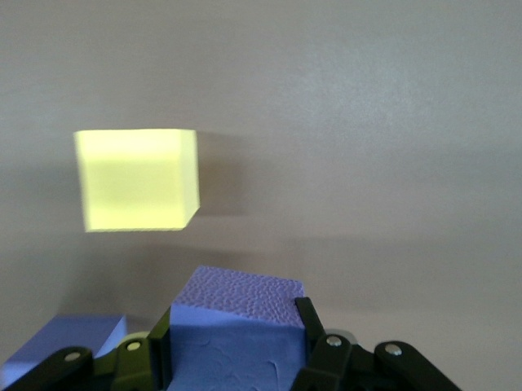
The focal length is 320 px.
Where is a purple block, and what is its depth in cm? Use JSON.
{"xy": [238, 329], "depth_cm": 12.7}
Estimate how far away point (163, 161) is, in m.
0.191
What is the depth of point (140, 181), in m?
0.192
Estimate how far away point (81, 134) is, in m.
0.187
